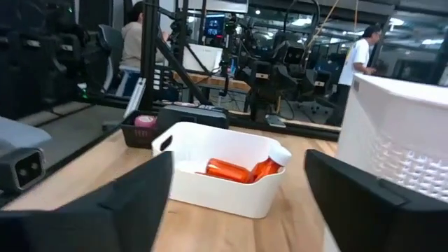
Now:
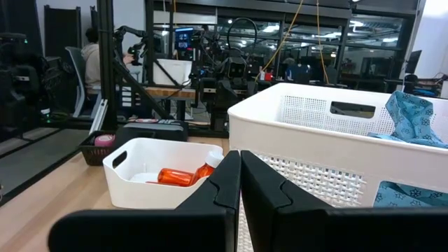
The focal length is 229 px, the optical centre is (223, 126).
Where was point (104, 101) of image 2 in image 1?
[142, 80]
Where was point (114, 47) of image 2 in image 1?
[157, 23]
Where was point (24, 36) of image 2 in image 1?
[68, 5]
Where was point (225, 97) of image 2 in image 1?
[280, 85]
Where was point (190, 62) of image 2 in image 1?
[221, 49]
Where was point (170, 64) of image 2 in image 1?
[201, 49]
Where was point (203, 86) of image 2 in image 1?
[255, 71]
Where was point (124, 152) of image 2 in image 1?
[171, 136]
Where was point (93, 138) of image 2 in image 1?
[133, 118]
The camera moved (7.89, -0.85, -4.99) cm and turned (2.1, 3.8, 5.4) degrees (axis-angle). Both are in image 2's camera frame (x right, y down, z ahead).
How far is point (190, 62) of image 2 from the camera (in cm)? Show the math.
Match in image 1: (221, 49)
Lens distortion: small
With the camera's turn undone = (221, 49) rotated by (-2.1, -3.8, -5.4) degrees = (199, 59)
Parallax in x = 199 - 190 = 9 px, too small to triangulate
Estimated depth: about 200.2 cm
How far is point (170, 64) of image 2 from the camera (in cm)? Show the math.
Match in image 1: (201, 49)
Lens distortion: small
With the camera's turn undone = (201, 49) rotated by (-2.1, -3.8, -5.4) degrees = (179, 61)
Parallax in x = 179 - 170 = 9 px, too small to triangulate
Estimated depth: about 197.1 cm
